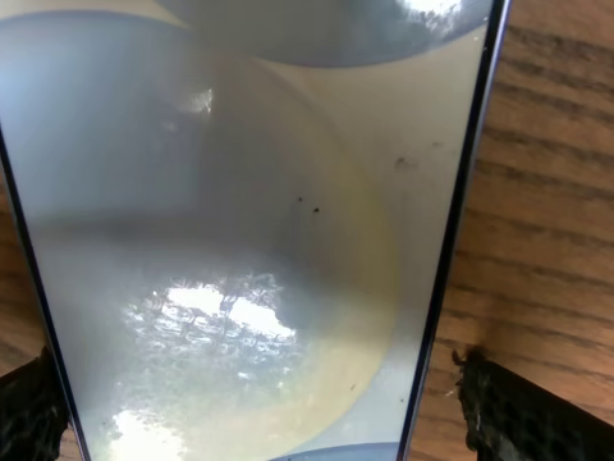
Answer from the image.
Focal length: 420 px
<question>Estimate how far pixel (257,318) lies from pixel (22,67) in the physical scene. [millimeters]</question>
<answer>approx. 59 mm</answer>
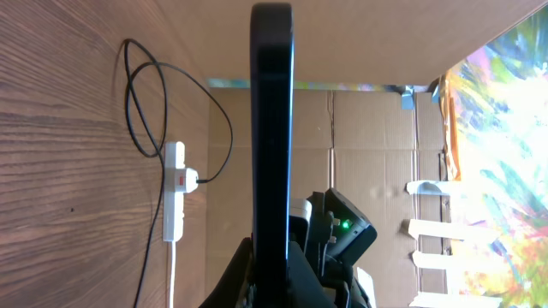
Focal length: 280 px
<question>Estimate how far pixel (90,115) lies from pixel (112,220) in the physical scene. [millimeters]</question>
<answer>approx. 145 mm</answer>
